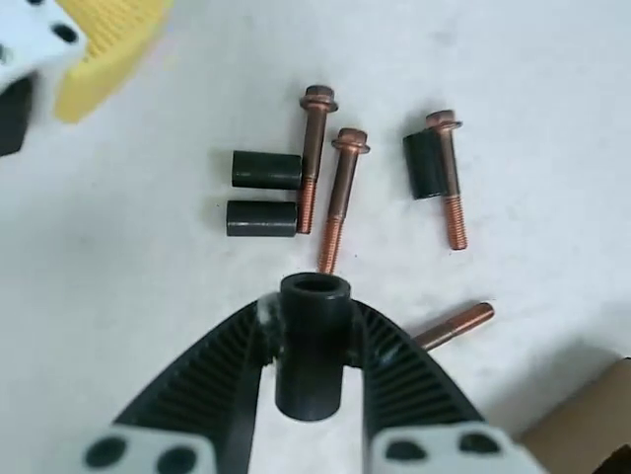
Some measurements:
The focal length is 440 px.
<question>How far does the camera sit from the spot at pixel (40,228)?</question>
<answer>Approximately 8 inches.</answer>
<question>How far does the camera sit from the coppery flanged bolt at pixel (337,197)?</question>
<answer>Approximately 9 inches.</answer>
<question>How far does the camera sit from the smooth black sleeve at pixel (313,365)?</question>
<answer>Approximately 5 inches.</answer>
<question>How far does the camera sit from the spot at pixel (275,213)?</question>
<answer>Approximately 8 inches.</answer>
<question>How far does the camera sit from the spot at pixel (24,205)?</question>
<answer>Approximately 8 inches.</answer>
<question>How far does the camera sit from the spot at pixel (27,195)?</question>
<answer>Approximately 8 inches.</answer>
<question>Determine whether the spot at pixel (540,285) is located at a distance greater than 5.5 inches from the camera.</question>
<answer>yes</answer>
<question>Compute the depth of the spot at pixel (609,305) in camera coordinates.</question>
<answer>Close to 10 inches.</answer>
